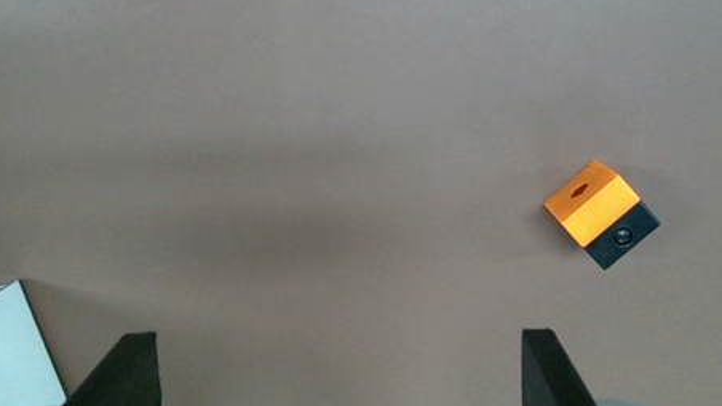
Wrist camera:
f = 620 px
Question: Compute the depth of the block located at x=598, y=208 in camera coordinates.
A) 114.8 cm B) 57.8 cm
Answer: B) 57.8 cm

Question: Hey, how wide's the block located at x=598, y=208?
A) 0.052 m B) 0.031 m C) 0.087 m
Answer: C) 0.087 m

